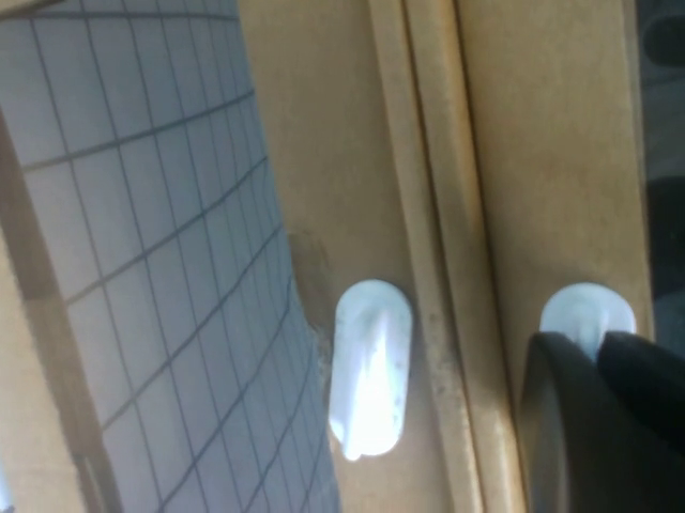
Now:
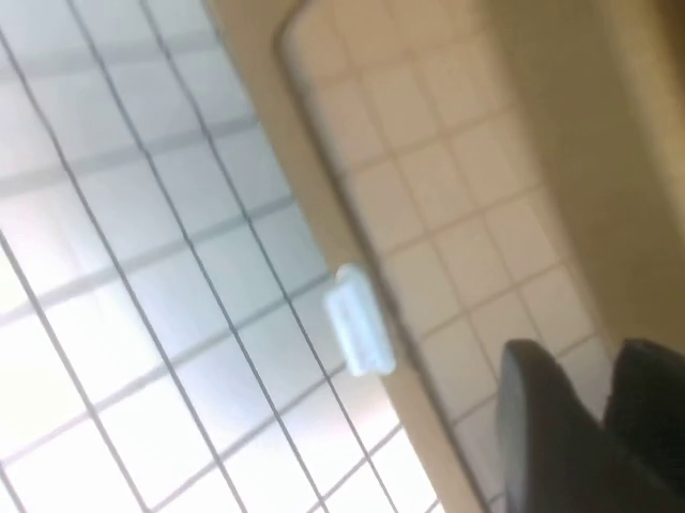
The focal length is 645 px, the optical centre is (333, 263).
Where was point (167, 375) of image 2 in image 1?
out of view
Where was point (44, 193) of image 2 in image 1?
out of view
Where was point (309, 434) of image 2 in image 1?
out of view
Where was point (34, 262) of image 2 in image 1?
out of view
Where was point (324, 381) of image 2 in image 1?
out of view
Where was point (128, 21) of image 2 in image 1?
out of view
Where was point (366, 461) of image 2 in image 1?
out of view
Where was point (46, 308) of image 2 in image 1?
out of view
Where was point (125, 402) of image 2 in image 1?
out of view
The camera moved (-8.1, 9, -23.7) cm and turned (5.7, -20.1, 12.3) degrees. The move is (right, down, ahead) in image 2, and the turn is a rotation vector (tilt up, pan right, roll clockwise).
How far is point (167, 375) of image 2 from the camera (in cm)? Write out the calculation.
Same point in image 1: out of view, so can't triangulate
Depth by eye ≈ 30.2 cm
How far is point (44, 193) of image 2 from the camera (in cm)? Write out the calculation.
Same point in image 1: out of view, so can't triangulate
Depth by eye ≈ 29.2 cm
